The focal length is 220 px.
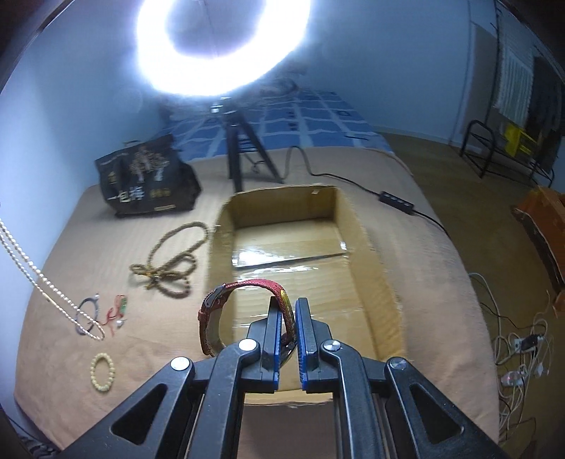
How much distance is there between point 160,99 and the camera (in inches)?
31.30

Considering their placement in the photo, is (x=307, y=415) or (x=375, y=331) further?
(x=375, y=331)

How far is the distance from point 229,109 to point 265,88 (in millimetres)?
783

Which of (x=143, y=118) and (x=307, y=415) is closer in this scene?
(x=307, y=415)

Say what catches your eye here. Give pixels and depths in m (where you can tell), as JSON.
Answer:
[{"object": "red-strap watch", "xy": [244, 288]}, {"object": "dark bracelet", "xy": [87, 307]}, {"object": "red trinket", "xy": [118, 311], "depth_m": 0.251}, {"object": "long brown bead necklace", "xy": [166, 261]}, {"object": "small pale bead bracelet", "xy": [102, 371]}, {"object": "open cardboard box", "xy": [371, 254], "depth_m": 0.228}]

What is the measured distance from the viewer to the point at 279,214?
0.328m

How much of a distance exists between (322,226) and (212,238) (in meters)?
0.167

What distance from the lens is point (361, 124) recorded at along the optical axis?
708mm

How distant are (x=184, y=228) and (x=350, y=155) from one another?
41.8cm

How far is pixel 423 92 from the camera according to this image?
111.6 cm

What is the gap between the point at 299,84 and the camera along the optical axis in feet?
2.754

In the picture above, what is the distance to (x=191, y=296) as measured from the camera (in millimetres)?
268

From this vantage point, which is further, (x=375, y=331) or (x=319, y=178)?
(x=319, y=178)

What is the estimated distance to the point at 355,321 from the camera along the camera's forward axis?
0.753 feet

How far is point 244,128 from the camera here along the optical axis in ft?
1.064

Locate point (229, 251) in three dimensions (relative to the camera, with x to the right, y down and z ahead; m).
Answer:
(-0.075, 0.009, 0.288)

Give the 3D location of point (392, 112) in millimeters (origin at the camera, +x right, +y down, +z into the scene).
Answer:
(848, -1041, 1319)

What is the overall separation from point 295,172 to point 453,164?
147.1cm
